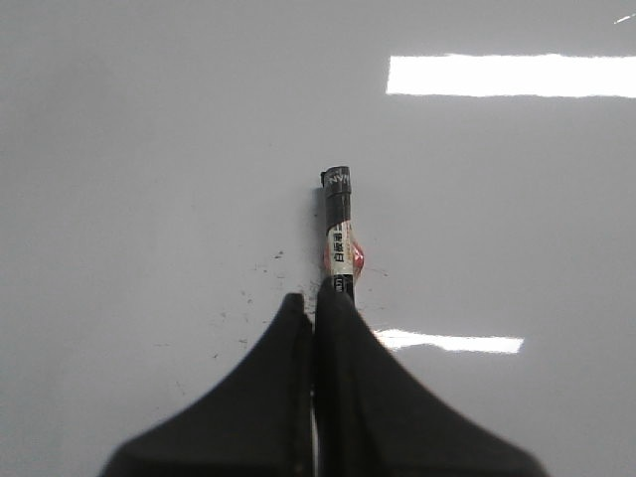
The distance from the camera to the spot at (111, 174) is 0.395 metres.
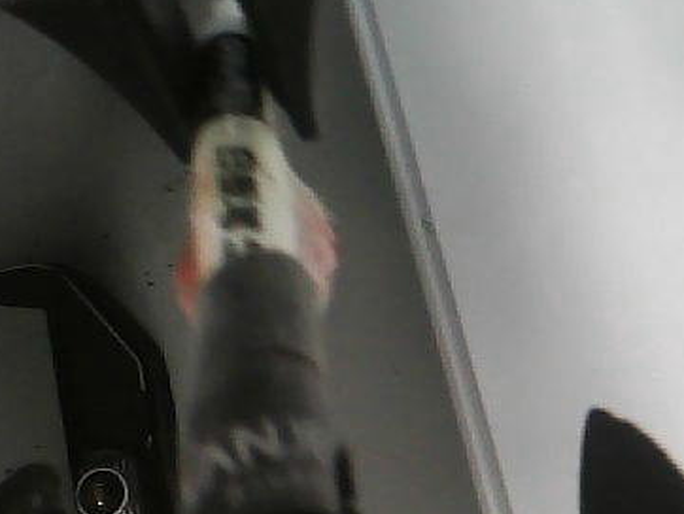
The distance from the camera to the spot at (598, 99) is 0.375 metres.
